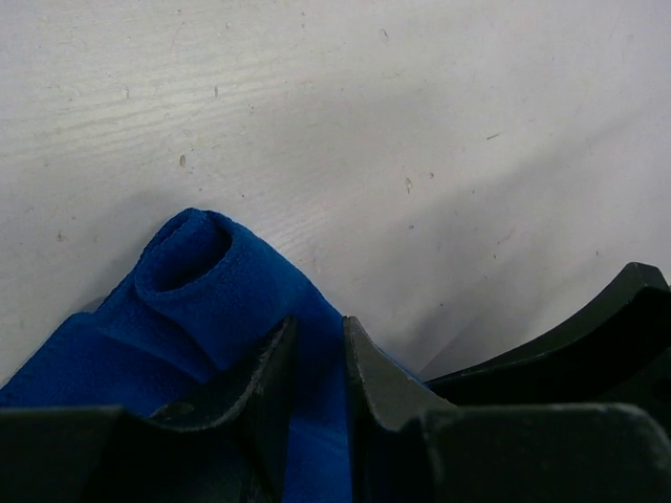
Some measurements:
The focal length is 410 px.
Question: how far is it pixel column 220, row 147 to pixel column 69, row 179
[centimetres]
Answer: About 4.8 centimetres apart.

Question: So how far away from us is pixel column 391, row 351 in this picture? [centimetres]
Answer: Somewhere near 20.4 centimetres.

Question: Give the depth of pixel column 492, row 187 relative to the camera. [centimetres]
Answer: 22.3 centimetres.

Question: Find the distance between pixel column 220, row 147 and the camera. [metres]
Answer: Maybe 0.146 metres.

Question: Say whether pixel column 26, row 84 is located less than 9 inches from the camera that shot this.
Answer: yes

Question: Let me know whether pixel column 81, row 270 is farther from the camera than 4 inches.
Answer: yes

